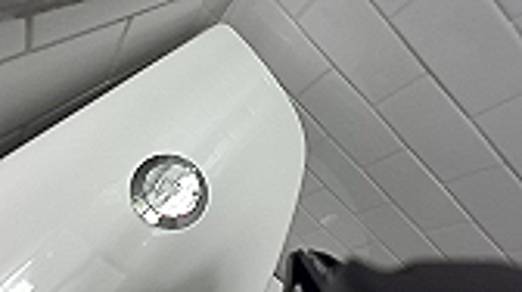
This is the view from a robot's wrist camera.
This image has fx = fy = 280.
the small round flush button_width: 5.6 centimeters
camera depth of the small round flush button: 21.2 centimeters
